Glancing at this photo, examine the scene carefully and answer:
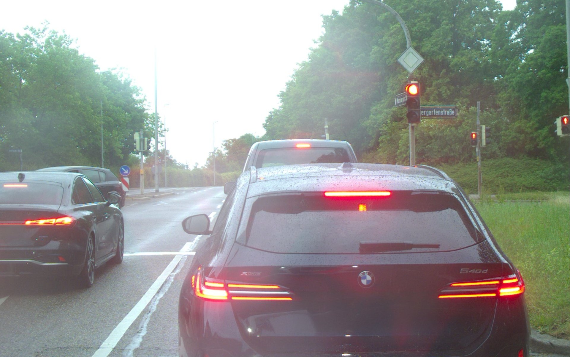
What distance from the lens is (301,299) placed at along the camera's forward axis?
478cm

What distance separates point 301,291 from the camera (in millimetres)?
4849

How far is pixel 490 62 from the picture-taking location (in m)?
57.3

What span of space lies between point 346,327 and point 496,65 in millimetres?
55724

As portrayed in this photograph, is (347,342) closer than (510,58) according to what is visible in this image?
Yes

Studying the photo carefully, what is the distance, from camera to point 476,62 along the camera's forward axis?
57.5 meters

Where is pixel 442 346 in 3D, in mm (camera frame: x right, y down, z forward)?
(751, 800, 4797)

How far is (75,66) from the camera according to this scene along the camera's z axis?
262 feet

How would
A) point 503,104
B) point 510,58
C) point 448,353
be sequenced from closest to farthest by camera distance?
point 448,353 < point 510,58 < point 503,104

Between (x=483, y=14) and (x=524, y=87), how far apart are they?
495 inches

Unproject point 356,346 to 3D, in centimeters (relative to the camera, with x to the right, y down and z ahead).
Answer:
(34, 80, 480)

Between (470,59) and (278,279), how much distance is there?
54.0m

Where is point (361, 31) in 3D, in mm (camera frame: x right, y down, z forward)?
(5113, -9224, 66217)

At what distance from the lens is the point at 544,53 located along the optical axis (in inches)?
1941

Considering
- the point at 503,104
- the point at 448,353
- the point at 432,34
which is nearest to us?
the point at 448,353

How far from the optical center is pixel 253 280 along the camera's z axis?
4.91 m

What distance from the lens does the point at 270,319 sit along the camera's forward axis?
4785 millimetres

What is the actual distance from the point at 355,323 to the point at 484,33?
56461mm

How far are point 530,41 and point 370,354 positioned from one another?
5057cm

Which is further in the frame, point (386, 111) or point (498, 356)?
point (386, 111)

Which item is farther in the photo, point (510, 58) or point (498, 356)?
point (510, 58)

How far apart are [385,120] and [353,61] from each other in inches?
359

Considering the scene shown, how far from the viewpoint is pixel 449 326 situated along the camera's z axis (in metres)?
4.79
